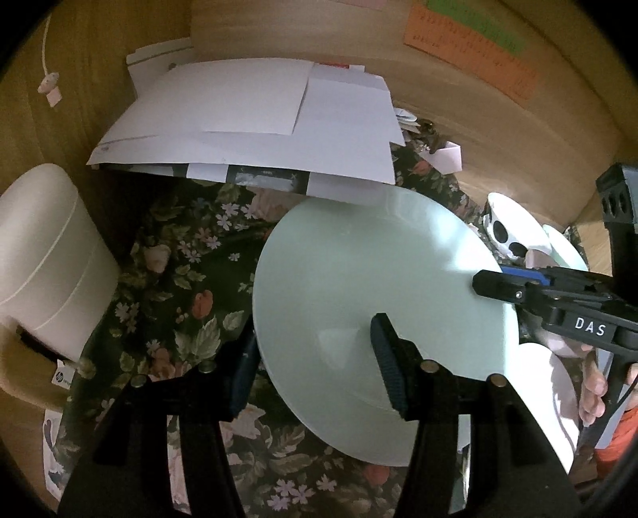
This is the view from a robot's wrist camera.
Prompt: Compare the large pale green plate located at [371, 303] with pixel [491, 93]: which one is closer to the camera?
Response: large pale green plate located at [371, 303]

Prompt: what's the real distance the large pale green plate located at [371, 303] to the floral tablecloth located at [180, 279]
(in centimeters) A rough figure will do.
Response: 15

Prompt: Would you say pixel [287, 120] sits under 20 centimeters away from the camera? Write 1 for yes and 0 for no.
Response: 1

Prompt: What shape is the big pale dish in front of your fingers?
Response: Round

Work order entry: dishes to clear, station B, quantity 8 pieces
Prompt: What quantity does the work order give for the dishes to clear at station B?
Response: 8 pieces

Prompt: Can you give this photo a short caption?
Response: Gripper over a pale plate

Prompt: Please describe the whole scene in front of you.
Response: Your black gripper fingers reach toward a large pale green plate on a dark floral cloth. White papers lie at the far side, with a white cylindrical object on the left and more white dishes on the right. Another black gripper device marked DAS is on the right, with part of a person's hand beside it.

